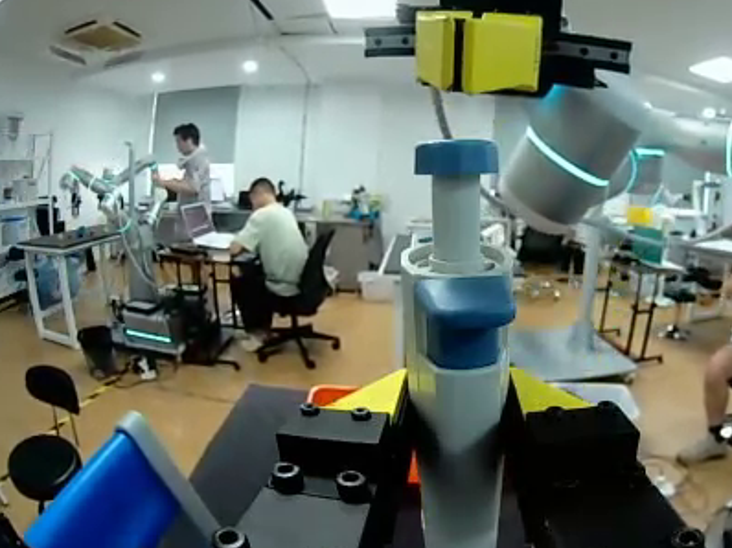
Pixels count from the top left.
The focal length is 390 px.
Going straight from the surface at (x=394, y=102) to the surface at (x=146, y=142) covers 4.16 m.
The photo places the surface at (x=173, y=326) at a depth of 2.34 m.
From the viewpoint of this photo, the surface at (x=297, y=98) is 5.10 m away.
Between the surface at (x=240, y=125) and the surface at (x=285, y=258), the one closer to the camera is the surface at (x=285, y=258).
